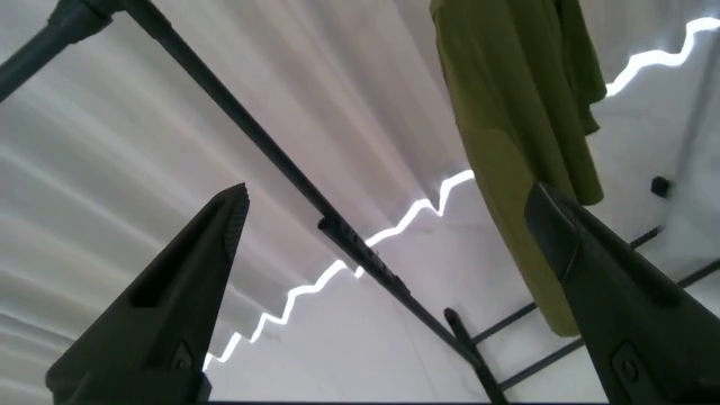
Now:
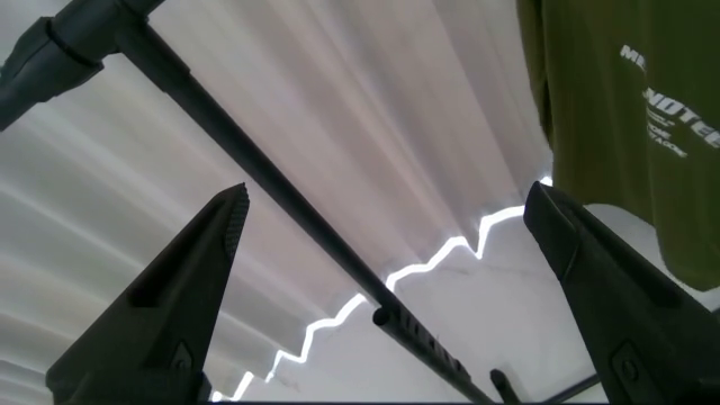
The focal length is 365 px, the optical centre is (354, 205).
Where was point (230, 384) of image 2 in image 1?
[219, 345]
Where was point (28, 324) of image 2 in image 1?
[30, 287]
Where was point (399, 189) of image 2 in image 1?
[366, 156]
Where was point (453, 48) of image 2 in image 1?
[405, 26]
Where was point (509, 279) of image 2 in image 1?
[466, 234]
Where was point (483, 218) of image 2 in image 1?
[443, 182]
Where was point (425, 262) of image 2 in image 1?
[395, 226]
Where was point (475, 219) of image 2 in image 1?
[436, 183]
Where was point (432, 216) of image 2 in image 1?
[397, 181]
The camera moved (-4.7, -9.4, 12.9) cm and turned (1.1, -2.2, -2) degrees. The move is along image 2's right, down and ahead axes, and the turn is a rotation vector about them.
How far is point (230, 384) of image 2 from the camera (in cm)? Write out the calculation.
Match in image 1: (219, 345)
Lens distortion: small
Corrected for the turn = (219, 345) rotated by (-1.1, 2.2, 2) degrees = (229, 347)
Disparity in y = 347 − 384 = -37 px
Pixels from centre = 347 − 205 = 142 px
Depth = (focal length × move down − pixels from centre × move ahead) / disparity = (365 × (-9.4) − 142 × 12.9) / (-37) = (-3431 − 1831.8) / (-37) = -5262.8 / (-37) = 142.2 cm
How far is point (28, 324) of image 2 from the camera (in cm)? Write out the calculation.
Match in image 1: (30, 287)
Lens distortion: small
Corrected for the turn = (30, 287) rotated by (-1.1, 2.2, 2) degrees = (50, 281)
Disparity in y = 281 − 324 = -43 px
Pixels from centre = 281 − 205 = 76 px
Depth = (focal length × move down − pixels from centre × move ahead) / disparity = (365 × (-9.4) − 76 × 12.9) / (-43) = (-3431 − 980.4) / (-43) = -4411.4 / (-43) = 102.6 cm
